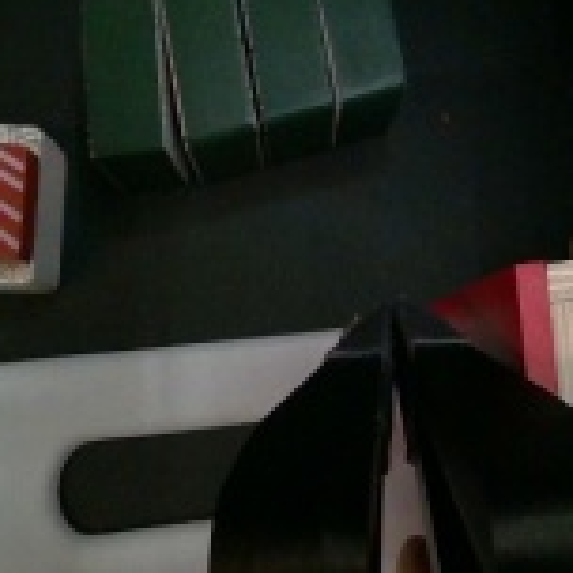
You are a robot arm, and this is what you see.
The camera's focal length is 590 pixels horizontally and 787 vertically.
1. how far between the dark green sushi roll seen at (239, 65) and the surface at (84, 393)
Answer in millimetres. Format: JSON
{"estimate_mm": 100}
2. how far between the surface at (220, 292) and the surface at (280, 386)
Answer in millimetres. Format: JSON
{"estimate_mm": 34}
3. how far between the surface at (62, 318) and the surface at (356, 405)
Answer in millimetres. Format: JSON
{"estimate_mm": 152}
4. how far between the surface at (84, 427) and the surface at (476, 50)
Answer in millimetres. Format: JSON
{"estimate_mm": 179}
5. Pick the farther one: the surface at (356, 405) or the surface at (62, 318). Format: JSON
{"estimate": "surface at (62, 318)"}
6. Compute the depth of the dark green sushi roll seen at (239, 65) in camera coordinates. Answer in millimetres. Format: JSON
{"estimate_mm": 192}
7. What's the range from the camera to the surface at (84, 427)? Answer in millimetres. Format: JSON
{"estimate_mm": 214}
